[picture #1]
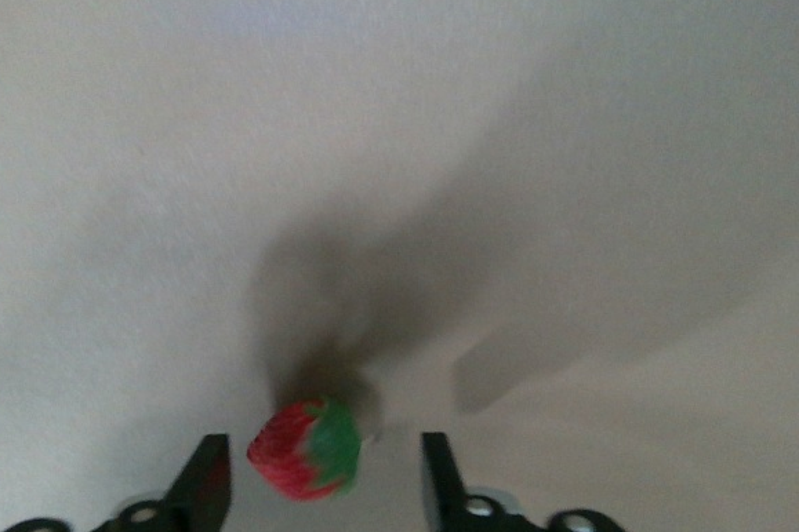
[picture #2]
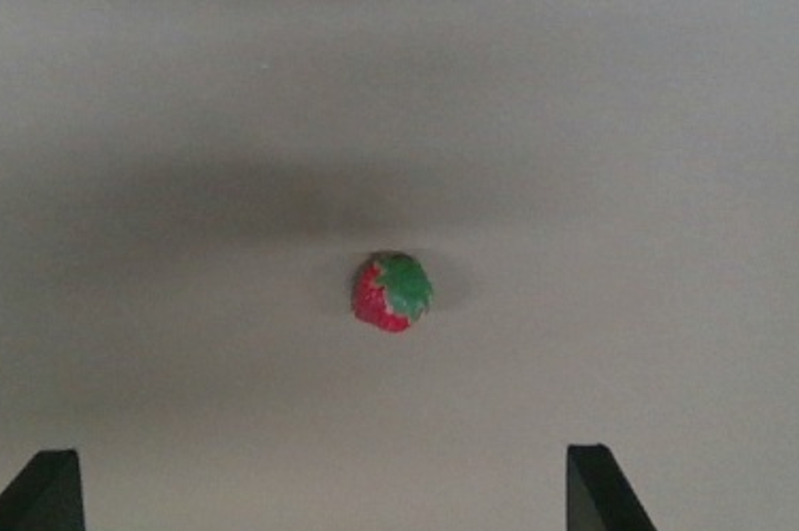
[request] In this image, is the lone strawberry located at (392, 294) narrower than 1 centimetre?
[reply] no
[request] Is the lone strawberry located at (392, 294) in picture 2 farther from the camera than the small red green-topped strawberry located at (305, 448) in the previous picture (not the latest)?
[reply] yes
